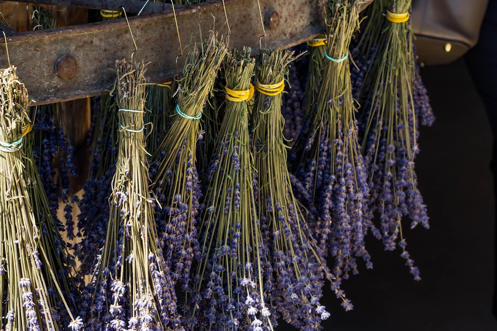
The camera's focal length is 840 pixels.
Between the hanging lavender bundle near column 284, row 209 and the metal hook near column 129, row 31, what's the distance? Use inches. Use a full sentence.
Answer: The segment joining the hanging lavender bundle near column 284, row 209 and the metal hook near column 129, row 31 has a length of 11.9 inches.
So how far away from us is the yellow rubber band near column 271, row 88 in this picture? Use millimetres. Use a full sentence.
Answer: The yellow rubber band near column 271, row 88 appears at a camera distance of 996 millimetres.
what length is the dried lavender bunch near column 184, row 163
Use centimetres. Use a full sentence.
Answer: From one end to the other, the dried lavender bunch near column 184, row 163 is roughly 32.5 centimetres.
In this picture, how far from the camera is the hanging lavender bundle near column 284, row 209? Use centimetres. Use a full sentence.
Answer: The camera is separated from the hanging lavender bundle near column 284, row 209 by 104.7 centimetres.
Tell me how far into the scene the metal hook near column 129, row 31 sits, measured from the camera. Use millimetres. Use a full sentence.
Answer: From the viewpoint of this photo, the metal hook near column 129, row 31 is 891 millimetres away.
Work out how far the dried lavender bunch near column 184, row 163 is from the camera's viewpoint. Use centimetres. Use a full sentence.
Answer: The dried lavender bunch near column 184, row 163 lies at roughly 95.2 centimetres from the camera.
